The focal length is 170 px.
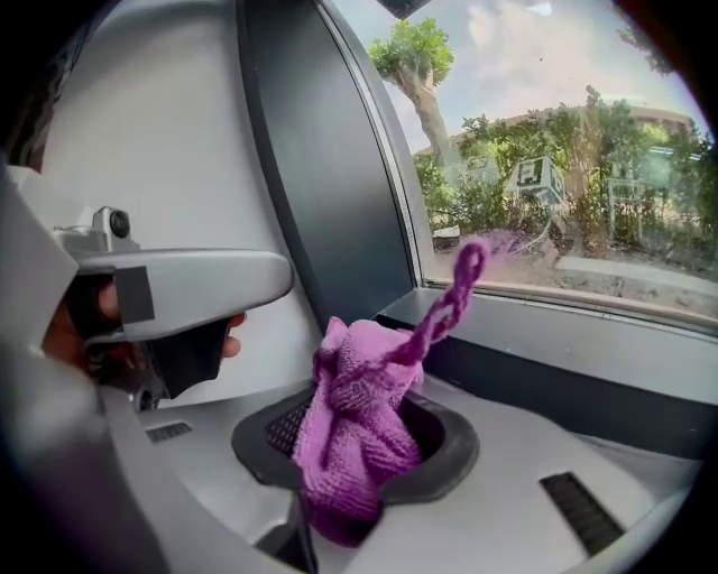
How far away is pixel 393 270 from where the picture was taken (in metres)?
0.176

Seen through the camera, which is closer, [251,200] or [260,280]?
[260,280]

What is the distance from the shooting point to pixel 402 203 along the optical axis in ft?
0.566

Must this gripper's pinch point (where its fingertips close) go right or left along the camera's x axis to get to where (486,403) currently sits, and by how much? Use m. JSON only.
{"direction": "right", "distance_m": 0.104}

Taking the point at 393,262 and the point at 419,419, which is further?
the point at 393,262

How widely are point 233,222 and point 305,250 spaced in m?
0.076

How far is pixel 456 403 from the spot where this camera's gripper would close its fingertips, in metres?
0.090

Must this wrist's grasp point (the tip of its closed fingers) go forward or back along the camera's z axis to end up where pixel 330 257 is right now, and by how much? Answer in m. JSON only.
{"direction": "forward", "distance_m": 0.027}

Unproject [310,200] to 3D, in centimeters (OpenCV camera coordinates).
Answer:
(-3.7, -7.0, 11.7)

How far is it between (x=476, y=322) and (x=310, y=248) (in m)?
0.138

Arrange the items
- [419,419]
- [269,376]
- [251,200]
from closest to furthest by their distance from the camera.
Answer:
[419,419], [251,200], [269,376]

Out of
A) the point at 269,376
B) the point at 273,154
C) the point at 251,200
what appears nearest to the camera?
the point at 273,154

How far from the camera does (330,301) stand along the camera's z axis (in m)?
0.138

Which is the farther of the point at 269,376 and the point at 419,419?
the point at 269,376

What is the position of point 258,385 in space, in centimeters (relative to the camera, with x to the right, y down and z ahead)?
(-10.4, 9.7, 14.8)

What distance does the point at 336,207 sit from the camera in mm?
131

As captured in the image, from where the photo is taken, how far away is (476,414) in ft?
0.305

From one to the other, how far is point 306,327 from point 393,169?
0.195 m

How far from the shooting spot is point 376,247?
16.0 cm

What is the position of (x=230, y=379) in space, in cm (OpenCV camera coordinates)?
(-12.6, 8.6, 13.2)

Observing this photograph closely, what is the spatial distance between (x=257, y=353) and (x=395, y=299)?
153mm

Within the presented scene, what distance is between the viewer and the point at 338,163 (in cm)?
12.6

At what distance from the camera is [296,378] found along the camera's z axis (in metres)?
0.172

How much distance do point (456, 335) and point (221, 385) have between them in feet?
0.698

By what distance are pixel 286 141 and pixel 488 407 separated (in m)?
0.251

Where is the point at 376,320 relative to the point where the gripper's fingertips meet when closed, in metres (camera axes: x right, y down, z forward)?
(0.025, -0.024, 0.064)

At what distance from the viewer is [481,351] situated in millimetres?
93
